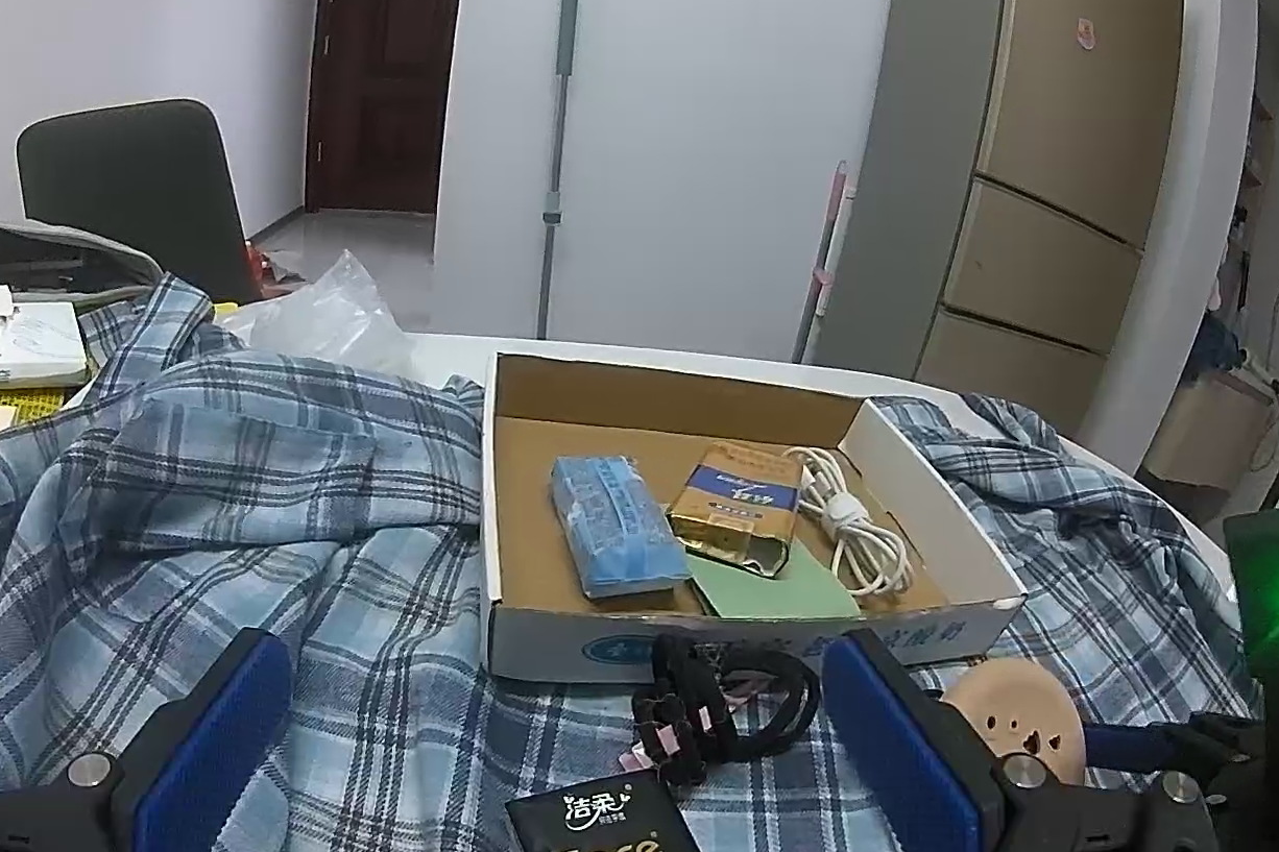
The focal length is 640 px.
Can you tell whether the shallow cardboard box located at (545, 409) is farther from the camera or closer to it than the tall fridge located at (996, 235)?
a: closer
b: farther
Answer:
a: closer
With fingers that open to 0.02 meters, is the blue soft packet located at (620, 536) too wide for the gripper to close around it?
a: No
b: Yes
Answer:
b: Yes
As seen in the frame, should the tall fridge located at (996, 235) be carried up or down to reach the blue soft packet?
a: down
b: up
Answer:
a: down
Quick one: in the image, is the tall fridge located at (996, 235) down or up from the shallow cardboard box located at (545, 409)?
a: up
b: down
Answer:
a: up
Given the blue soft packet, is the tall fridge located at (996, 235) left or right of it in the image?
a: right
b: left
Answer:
a: right
